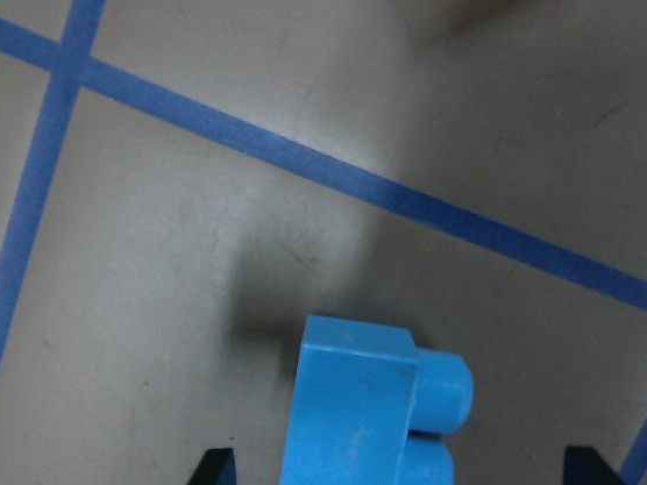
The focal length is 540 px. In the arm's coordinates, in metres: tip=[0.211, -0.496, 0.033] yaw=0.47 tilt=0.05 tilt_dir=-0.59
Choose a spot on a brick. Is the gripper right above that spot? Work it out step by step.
Brick: at (358, 435)
Where the gripper would land: (400, 439)
Offset right in the image ≈ -0.014 m
Offset up in the image ≈ 0.001 m
Image right, in the arm's axes = (cos(yaw), sin(yaw)) = (cos(0.47), sin(0.47)) = (0.892, 0.453)
Image up, in the arm's axes = (-sin(yaw), cos(yaw)) = (-0.453, 0.892)
Move = offset right × image right + offset up × image up = -0.014 × (0.892, 0.453) + 0.001 × (-0.453, 0.892) = (-0.013, -0.005) m
New position = tip + move = (0.211, -0.496) + (-0.013, -0.005) = (0.198, -0.501) m
Length of the move = √((-0.013)² + (-0.005)²) = 0.014 m
Lined up (within 0.02 m)? 0.014 < 0.02, so yes
